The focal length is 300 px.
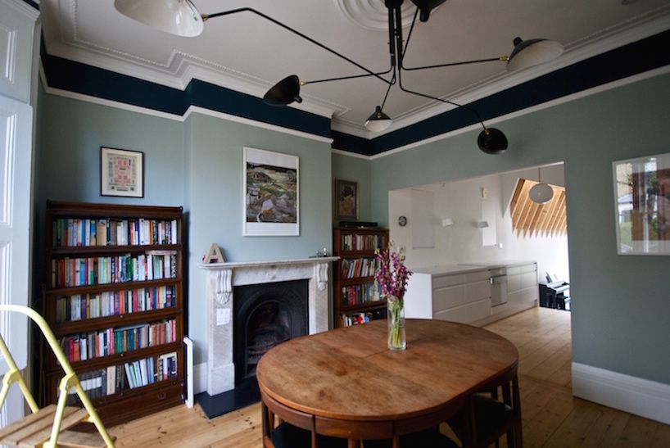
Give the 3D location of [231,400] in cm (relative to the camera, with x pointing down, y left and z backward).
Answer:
(154, 90, -264)

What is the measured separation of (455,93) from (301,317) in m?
3.02

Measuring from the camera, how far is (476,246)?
5770 mm

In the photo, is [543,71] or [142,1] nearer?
[142,1]

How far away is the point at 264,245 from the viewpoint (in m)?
3.18

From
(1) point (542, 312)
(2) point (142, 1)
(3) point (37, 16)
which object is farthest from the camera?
(1) point (542, 312)

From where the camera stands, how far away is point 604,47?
8.07 feet

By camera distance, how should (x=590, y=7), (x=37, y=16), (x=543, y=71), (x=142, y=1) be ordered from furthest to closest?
(x=543, y=71) → (x=590, y=7) → (x=37, y=16) → (x=142, y=1)

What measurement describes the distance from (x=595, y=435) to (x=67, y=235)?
4040mm

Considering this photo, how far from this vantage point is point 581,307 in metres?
2.61

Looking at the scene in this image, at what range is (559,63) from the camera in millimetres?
2707

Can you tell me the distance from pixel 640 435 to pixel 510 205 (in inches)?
195

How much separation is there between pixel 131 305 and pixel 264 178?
163cm

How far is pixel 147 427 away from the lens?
2277mm

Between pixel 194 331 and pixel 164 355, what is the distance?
29 centimetres

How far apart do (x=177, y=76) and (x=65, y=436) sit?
2929 millimetres

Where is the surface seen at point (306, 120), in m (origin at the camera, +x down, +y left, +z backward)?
(-1.22, 0.33, -3.58)

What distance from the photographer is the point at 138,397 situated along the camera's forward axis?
2404mm

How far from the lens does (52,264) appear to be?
2.15 m

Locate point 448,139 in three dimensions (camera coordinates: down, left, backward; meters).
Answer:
(-1.01, -1.35, -3.62)

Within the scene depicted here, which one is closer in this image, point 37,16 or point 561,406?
point 37,16

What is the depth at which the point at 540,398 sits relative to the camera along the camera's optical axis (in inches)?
103

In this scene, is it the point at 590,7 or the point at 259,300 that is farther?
the point at 259,300
